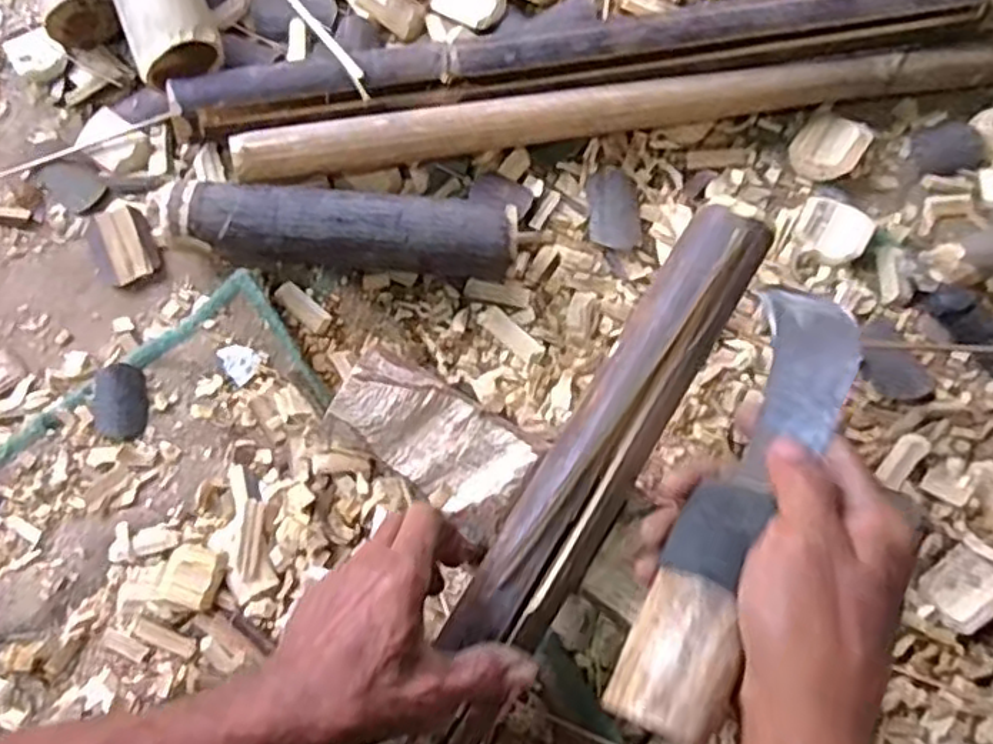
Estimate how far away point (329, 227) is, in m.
0.584
